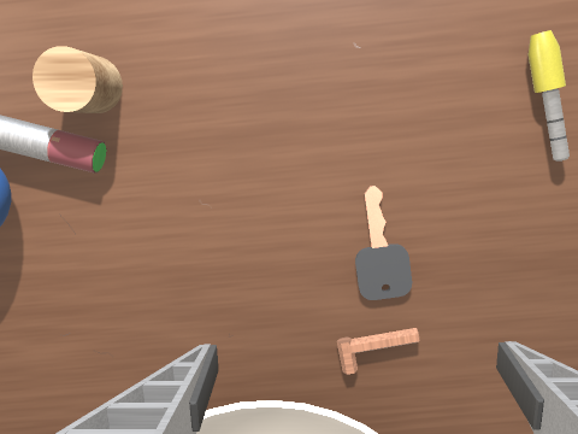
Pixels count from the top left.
move to the battery in tool frame (centimeters; use signs: + is left and down and forward):
[+13, -4, +9]
required end effector move to reach the plug (centimeters; use signs: + is left and down and forward):
[-8, -7, +9]
the cylinder in-plane gripper correction (centimeters; use signs: + is left and down):
[+10, -7]
the key at pixel (381,257) camera depth (centimeters):
23
the key at pixel (381,257) left or right of hand:
right
lateral and vertical gripper move to the spot at (7,18) (centimeters; positive means left and down):
[+14, -10]
the hex key at pixel (372,344) distance along gripper axis (centimeters):
9
